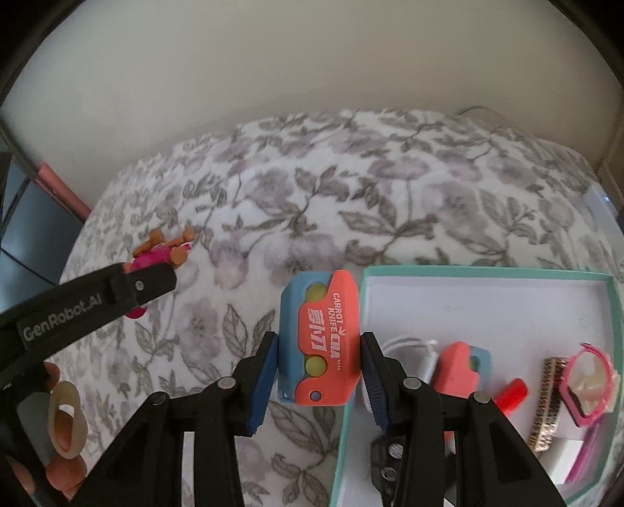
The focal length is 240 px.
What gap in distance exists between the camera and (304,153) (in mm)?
298

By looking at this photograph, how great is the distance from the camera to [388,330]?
180 mm

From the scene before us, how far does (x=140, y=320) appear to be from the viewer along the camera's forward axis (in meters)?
0.252

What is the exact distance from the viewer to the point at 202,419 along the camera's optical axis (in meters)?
0.055

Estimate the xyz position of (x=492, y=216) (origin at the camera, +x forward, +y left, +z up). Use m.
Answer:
(0.196, -0.184, 0.061)

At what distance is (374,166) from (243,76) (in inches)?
12.80

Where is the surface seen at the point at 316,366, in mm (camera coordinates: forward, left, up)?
(104, 0, -42)

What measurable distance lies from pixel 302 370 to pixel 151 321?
0.803 ft

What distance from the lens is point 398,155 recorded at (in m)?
0.257

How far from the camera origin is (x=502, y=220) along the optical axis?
0.192 meters

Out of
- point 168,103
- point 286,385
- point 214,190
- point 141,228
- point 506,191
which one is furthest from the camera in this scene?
point 168,103

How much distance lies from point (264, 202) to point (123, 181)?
0.585 m

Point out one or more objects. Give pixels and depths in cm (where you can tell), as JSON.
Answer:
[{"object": "white cable", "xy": [410, 344]}, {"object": "teal-rimmed box", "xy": [487, 270], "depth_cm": 15.3}, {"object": "gold strip", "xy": [548, 401]}]

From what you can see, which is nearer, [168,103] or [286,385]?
[286,385]

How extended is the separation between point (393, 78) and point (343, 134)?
152 mm

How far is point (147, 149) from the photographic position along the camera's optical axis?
51.0 centimetres

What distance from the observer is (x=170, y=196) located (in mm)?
351

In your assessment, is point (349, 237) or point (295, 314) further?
point (349, 237)
